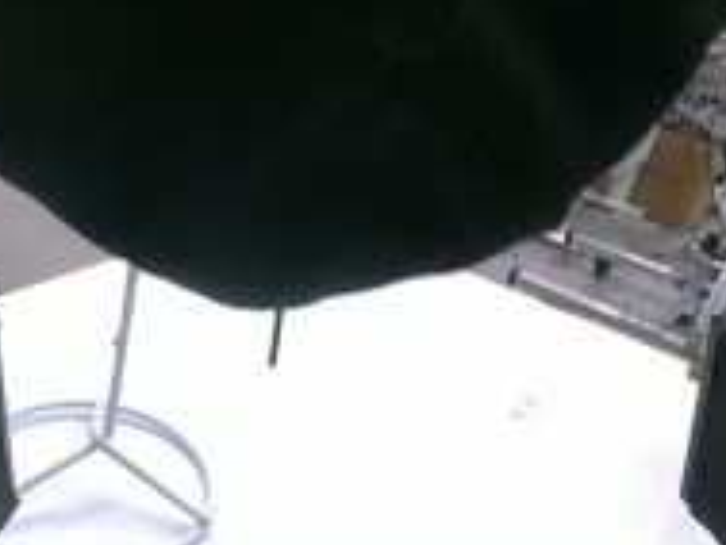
* **the spot at column 74, row 282 observed depth:** 63 centimetres
* **the spot at column 209, row 466 observed depth:** 47 centimetres
* **the spot at column 508, row 328 observed depth:** 74 centimetres
* **the spot at column 574, row 378 observed depth:** 68 centimetres
